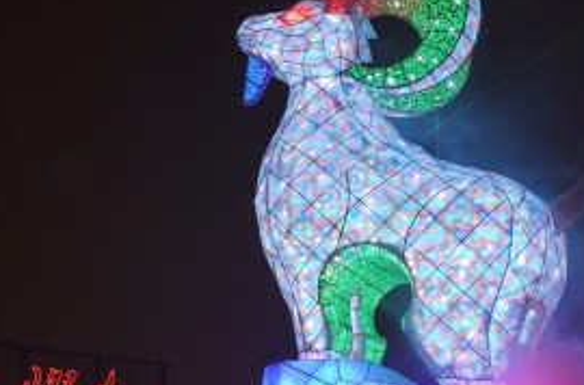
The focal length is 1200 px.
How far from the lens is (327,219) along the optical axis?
2871cm

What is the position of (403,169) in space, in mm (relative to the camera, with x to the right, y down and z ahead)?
(2634, -529, 28880)

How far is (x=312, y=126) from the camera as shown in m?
29.5

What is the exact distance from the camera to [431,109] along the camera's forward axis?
31.6 m

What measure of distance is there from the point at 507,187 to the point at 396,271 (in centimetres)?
332

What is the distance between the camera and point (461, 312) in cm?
2796

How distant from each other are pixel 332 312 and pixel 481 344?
367 cm

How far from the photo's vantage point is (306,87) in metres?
29.9

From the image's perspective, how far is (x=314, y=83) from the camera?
1178 inches

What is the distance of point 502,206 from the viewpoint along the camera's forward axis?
93.8 ft

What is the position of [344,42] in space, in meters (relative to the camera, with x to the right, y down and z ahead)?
(1.28, -3.65, 29.85)

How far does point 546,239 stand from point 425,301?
11.1 feet

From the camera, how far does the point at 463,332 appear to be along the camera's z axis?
91.9ft

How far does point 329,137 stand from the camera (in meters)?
29.3

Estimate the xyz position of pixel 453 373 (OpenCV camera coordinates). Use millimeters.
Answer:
(3728, 4180, 27915)

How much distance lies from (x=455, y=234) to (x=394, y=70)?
5198 millimetres

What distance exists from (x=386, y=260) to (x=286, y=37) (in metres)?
5.95

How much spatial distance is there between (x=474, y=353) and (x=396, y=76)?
24.6 ft
